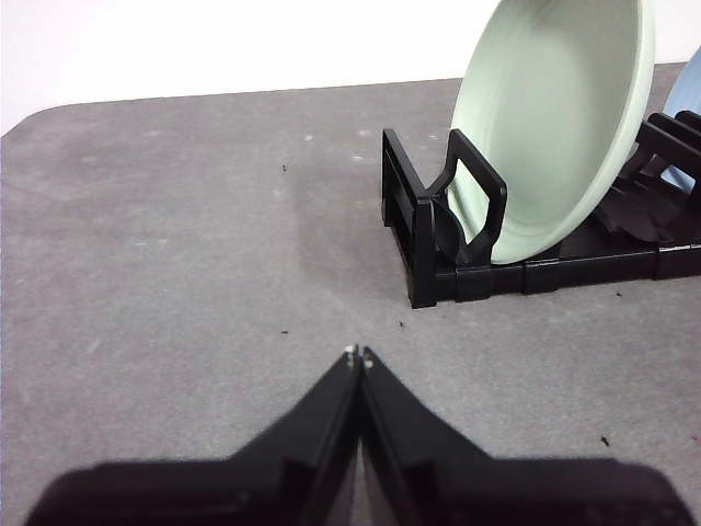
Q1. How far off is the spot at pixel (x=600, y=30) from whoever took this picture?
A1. Roughly 28.3 centimeters

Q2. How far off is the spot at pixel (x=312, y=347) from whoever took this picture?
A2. Roughly 29.7 centimeters

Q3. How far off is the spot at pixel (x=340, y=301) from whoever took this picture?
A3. Roughly 33.3 centimeters

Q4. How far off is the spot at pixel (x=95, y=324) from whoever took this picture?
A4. Roughly 31.9 centimeters

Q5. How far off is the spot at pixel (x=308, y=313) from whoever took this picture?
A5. Roughly 32.3 centimeters

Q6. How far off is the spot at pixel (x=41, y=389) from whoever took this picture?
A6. Roughly 27.6 centimeters

